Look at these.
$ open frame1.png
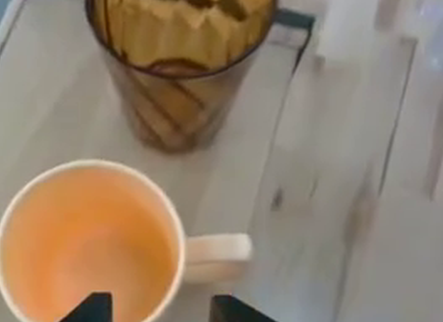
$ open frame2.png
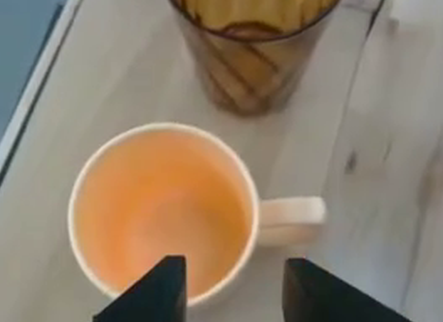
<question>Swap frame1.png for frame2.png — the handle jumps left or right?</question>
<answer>right</answer>
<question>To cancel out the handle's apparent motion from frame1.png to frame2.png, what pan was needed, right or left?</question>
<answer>right</answer>
